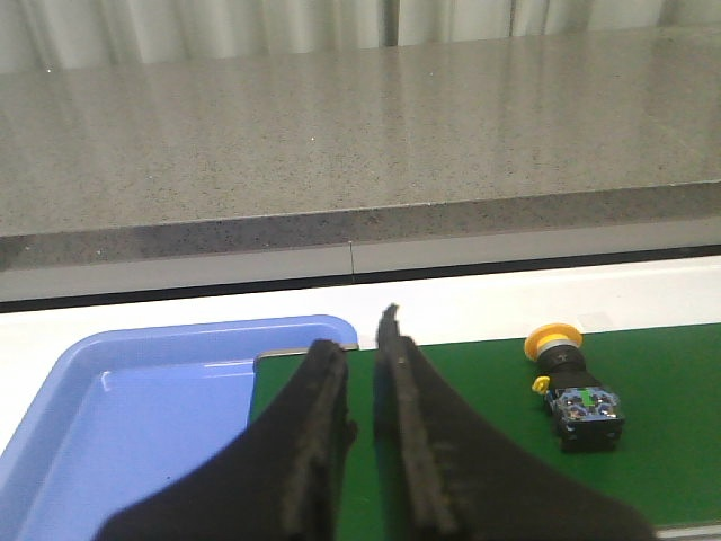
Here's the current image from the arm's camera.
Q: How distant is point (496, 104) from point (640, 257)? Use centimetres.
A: ~29.8 cm
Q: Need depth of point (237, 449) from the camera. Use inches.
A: Around 2.8 in.
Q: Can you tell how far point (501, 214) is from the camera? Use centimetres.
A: It's about 56.7 cm away.
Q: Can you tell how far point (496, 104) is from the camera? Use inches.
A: 30.9 in.
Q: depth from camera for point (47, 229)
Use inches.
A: It's about 21.8 in away.
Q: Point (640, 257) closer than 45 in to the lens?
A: yes
